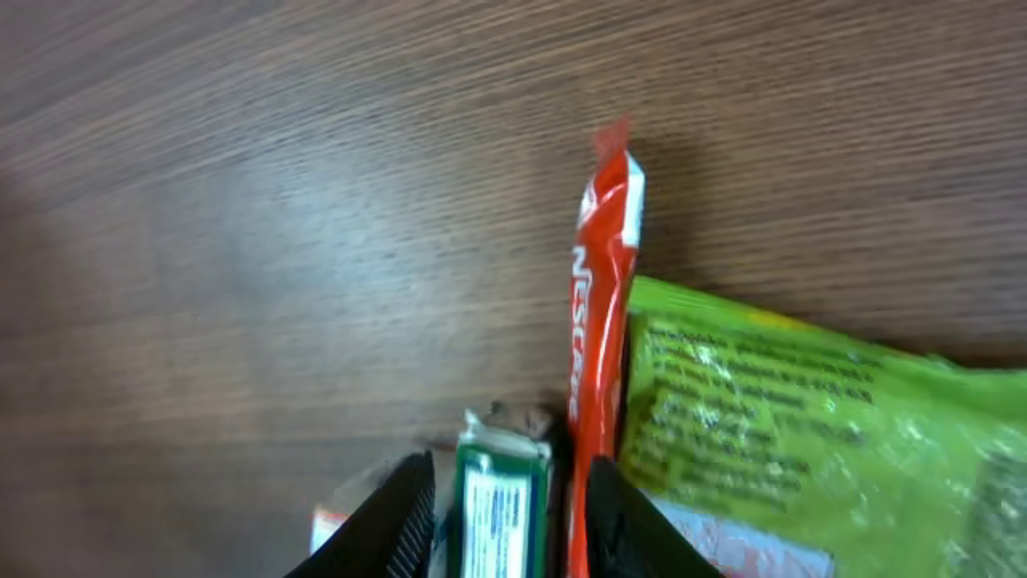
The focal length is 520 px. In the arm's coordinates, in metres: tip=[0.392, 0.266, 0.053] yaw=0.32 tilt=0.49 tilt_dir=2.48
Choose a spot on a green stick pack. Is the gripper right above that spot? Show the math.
Green stick pack: at (501, 480)
Going straight down, the gripper lands at: (556, 415)
Gap right in the image: about -0.011 m
Gap up in the image: about -0.013 m
Image right, in the arm's axes = (cos(yaw), sin(yaw)) = (cos(0.32), sin(0.32)) = (0.949, 0.315)
Image up, in the arm's axes = (-sin(yaw), cos(yaw)) = (-0.315, 0.949)
Move = gap right * image right + gap up * image up = -0.011 * (0.949, 0.315) + (-0.013) * (-0.315, 0.949) = (-0.006, -0.016) m
Goal = tip + move = (0.392, 0.266) + (-0.006, -0.016) = (0.386, 0.250) m
Distance to move = sqrt((-0.006)^2 + (-0.016)^2) = 0.017 m
Lined up (within 0.02 m)? 0.017 < 0.02, so yes
